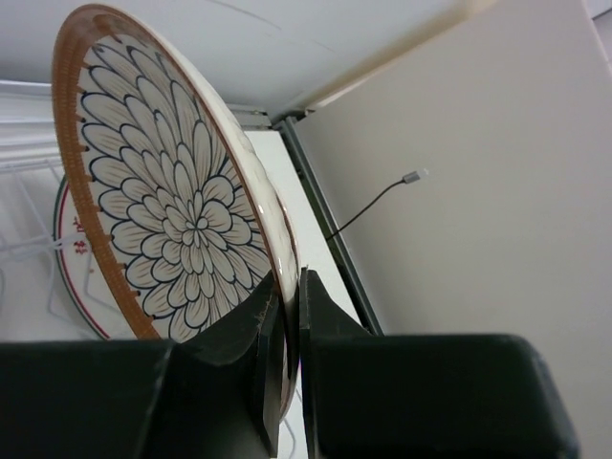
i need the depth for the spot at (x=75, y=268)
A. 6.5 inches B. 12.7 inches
B
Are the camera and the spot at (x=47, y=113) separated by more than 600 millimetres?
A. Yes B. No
B
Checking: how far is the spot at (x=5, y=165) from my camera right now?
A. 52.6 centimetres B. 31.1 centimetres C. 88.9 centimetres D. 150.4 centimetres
B
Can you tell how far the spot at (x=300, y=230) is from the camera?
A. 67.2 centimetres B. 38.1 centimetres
A
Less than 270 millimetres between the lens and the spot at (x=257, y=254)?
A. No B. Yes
B
